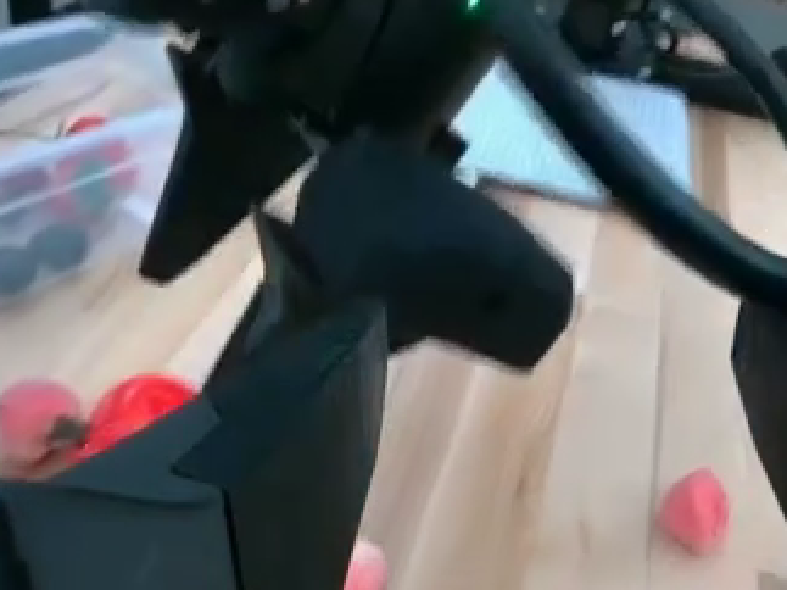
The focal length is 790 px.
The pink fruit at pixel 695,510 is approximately 2.7 cm in width.
